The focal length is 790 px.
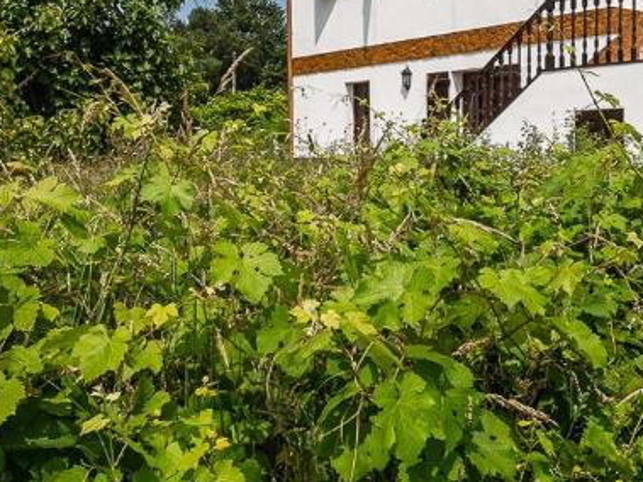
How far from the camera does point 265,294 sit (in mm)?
1571

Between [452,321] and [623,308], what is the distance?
707mm

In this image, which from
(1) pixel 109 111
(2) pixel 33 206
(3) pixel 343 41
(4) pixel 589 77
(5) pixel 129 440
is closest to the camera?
(5) pixel 129 440

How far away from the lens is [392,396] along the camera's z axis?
129cm

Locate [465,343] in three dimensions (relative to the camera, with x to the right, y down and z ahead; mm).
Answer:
(282, 193, 1528)

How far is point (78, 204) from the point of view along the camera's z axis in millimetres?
1829

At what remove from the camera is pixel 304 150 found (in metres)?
3.66

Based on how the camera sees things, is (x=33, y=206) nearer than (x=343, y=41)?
Yes

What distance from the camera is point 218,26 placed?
2028 inches

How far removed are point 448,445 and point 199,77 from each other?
1010 cm

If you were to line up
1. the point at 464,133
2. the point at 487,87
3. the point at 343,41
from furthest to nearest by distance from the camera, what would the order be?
the point at 343,41
the point at 487,87
the point at 464,133

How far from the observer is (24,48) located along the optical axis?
9920 millimetres

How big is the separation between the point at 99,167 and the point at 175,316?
209cm

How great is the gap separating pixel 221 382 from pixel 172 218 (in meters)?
0.35

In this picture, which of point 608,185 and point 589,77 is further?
point 589,77

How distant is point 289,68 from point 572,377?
1636 centimetres

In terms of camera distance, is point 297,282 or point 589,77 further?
point 589,77

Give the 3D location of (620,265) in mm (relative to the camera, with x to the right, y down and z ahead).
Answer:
(826, 69, 2107)

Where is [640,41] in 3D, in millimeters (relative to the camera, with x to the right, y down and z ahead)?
(4551, -2825, 10454)

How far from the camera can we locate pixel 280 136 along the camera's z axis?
10.0ft

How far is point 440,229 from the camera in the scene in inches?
74.7

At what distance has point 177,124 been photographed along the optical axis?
2.45 m

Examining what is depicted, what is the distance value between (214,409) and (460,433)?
478mm
